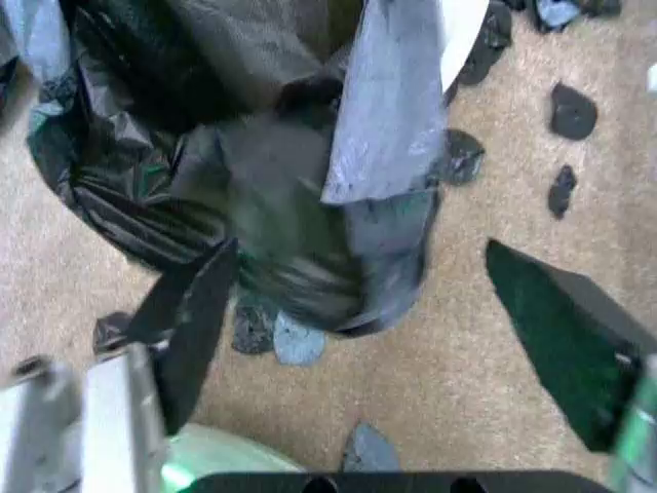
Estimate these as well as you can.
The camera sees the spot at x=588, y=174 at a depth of 421mm.
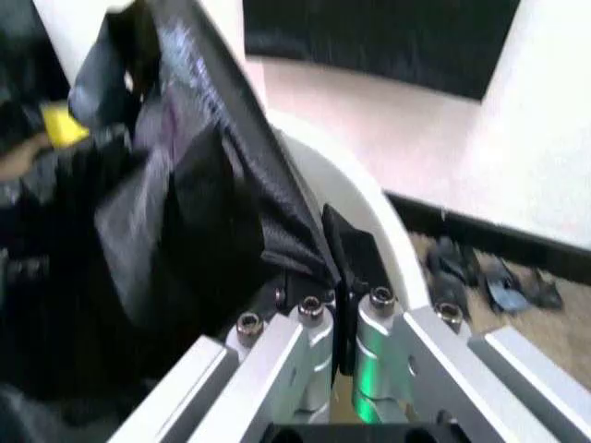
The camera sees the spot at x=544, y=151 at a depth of 409mm.
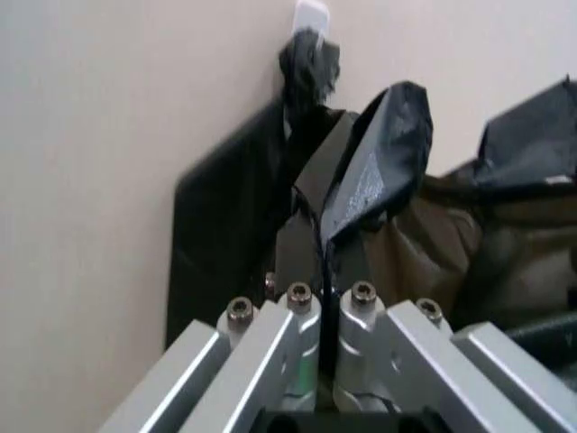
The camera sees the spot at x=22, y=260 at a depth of 353mm.
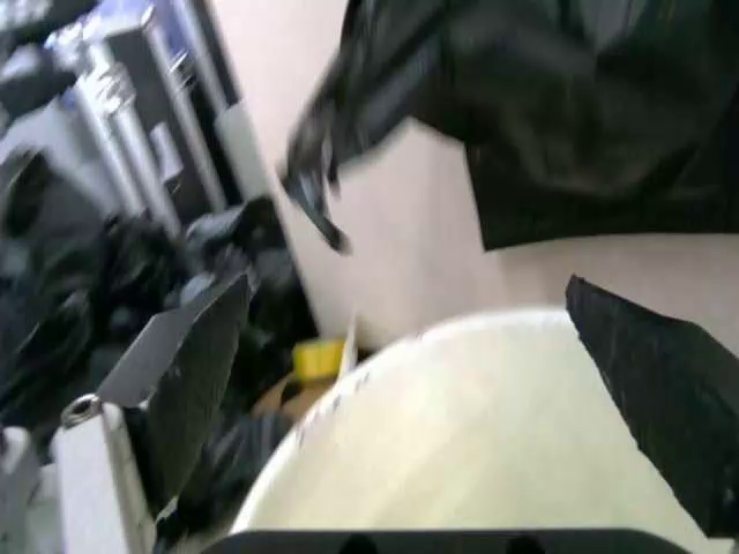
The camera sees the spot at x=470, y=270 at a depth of 532mm.
